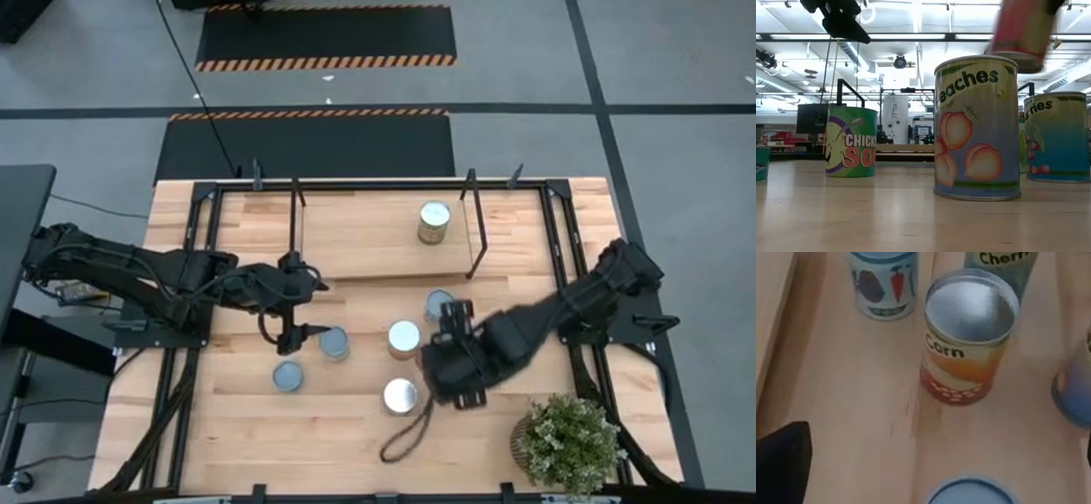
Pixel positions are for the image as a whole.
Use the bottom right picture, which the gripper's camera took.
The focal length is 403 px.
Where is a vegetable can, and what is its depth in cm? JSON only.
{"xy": [883, 261], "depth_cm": 33.2}
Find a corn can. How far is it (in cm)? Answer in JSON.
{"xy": [971, 335], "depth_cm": 27.9}
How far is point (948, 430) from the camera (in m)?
0.348
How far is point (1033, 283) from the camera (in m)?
0.435
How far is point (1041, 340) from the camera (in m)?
0.399
